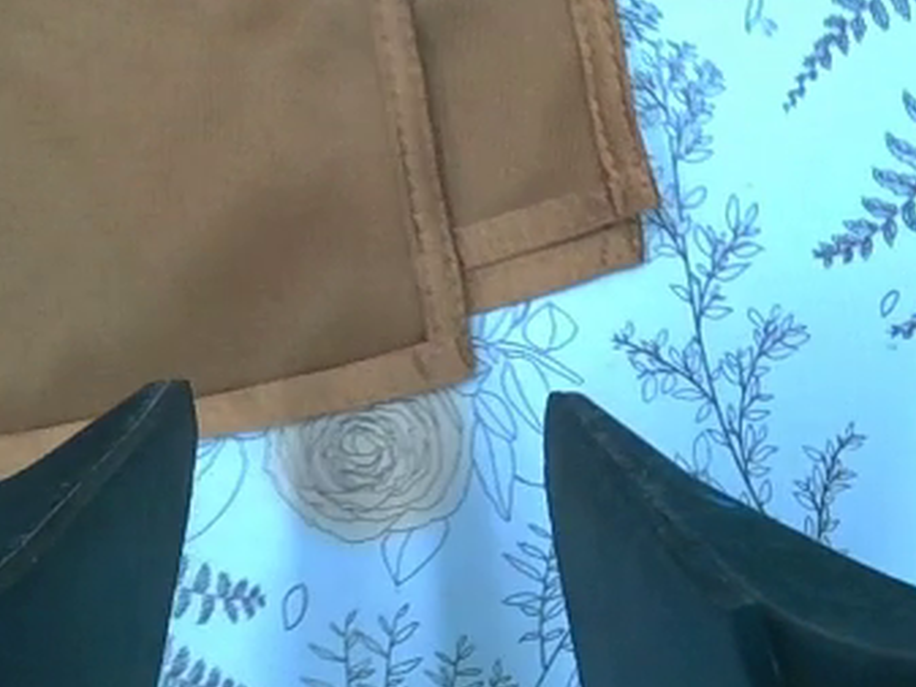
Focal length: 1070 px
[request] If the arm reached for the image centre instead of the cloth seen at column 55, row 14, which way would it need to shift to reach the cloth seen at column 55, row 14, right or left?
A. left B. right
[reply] A.
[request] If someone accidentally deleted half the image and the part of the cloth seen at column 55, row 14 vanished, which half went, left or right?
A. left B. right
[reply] A.
